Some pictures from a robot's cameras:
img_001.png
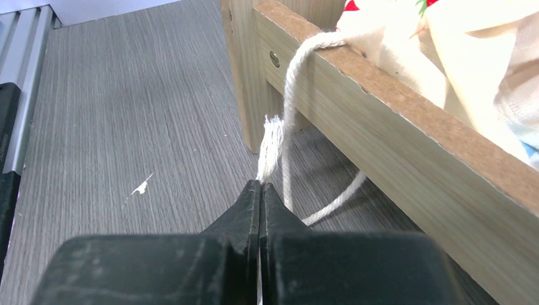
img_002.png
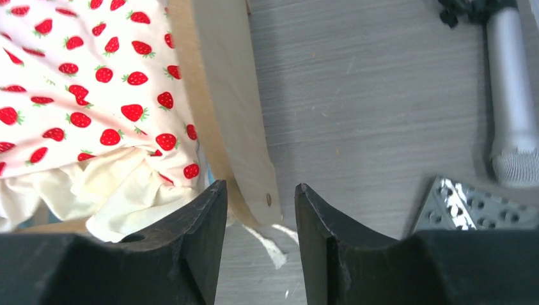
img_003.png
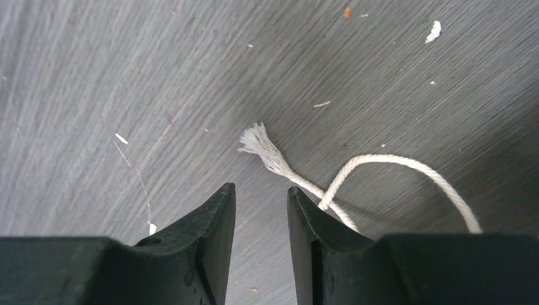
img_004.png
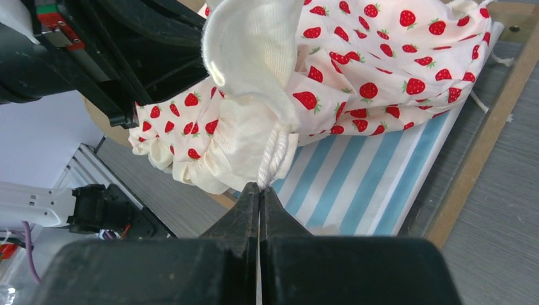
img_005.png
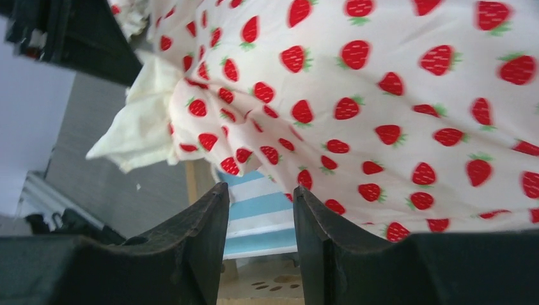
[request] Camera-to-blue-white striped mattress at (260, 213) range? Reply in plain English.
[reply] Somewhere near 296 mm.
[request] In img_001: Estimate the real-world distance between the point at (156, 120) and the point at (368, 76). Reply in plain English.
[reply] About 220 mm.
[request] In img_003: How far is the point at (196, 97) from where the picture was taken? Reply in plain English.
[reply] About 156 mm.
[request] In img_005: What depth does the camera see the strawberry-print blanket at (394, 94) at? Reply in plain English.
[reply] Looks like 167 mm.
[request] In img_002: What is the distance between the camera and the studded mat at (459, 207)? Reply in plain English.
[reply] That's 308 mm.
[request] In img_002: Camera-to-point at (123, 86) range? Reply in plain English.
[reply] 240 mm.
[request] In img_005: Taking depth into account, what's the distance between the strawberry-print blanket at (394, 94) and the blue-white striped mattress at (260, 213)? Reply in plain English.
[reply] Best guess: 183 mm.
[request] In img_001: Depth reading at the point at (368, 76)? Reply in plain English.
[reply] About 105 mm.
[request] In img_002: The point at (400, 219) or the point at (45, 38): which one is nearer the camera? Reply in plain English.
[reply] Pretty sure it's the point at (45, 38).
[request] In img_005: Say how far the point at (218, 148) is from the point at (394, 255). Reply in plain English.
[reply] Best guess: 198 mm.
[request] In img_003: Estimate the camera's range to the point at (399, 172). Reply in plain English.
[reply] Roughly 188 mm.
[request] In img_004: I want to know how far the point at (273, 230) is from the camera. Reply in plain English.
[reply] 83 mm, roughly.
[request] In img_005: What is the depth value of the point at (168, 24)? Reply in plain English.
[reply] Estimated at 287 mm.
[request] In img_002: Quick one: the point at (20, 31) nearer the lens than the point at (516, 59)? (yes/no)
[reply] Yes.
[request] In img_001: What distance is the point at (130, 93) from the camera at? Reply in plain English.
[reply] Estimated at 296 mm.
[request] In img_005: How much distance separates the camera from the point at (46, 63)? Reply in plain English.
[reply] Approximately 190 mm.
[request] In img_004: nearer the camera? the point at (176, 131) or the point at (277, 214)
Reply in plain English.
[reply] The point at (277, 214) is closest.
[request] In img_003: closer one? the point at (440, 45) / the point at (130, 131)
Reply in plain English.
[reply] The point at (440, 45) is nearer the lens.
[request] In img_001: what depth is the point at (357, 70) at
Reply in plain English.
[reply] Its depth is about 108 mm.
